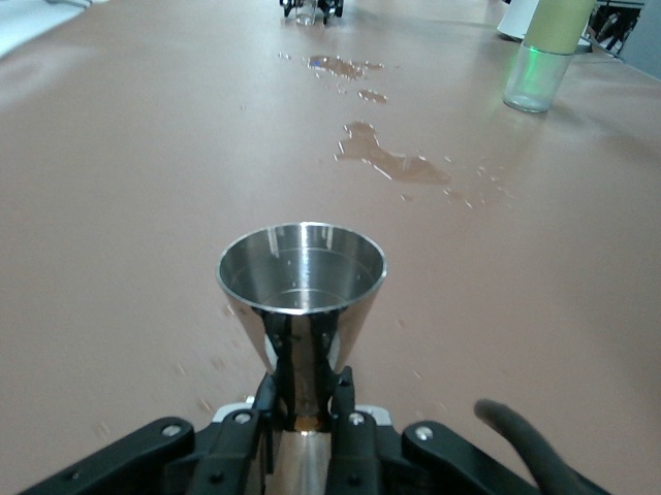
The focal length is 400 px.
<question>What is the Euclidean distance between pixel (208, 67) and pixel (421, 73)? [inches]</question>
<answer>14.3 inches</answer>
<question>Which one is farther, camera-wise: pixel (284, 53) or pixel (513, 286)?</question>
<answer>pixel (284, 53)</answer>
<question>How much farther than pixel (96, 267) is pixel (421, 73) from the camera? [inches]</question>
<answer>16.5 inches</answer>
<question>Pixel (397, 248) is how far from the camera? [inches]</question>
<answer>13.1 inches</answer>
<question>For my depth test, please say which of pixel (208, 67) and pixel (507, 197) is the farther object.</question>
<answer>pixel (208, 67)</answer>
